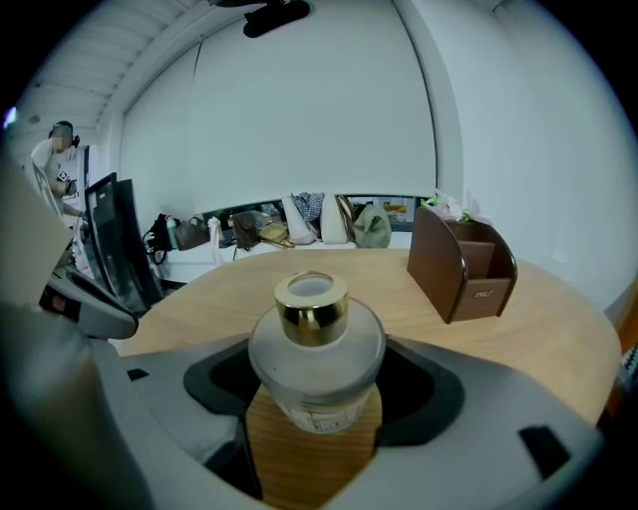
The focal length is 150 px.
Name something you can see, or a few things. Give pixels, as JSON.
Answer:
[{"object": "container", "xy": [315, 349]}]

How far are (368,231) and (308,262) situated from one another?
1.177ft

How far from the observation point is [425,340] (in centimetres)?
12.9

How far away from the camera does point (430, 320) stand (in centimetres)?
15.0

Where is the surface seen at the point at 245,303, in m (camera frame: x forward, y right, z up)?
(0.207, -0.108, -0.070)

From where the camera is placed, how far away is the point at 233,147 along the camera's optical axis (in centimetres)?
79.2

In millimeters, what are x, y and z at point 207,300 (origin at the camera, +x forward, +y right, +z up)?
(213, -183, -73)

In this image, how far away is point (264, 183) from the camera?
0.857 metres

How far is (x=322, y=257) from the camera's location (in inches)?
14.69

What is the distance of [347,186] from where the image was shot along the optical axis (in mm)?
805

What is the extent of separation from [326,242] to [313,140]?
0.597m

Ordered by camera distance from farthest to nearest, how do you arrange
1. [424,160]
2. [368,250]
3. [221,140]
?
1. [221,140]
2. [424,160]
3. [368,250]

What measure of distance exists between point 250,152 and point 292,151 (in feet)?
0.920

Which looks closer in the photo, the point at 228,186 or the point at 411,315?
the point at 411,315

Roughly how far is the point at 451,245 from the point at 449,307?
0.071 m

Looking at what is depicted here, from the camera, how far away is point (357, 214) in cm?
94.1

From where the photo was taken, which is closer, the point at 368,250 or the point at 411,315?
the point at 411,315

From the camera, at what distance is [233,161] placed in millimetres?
825
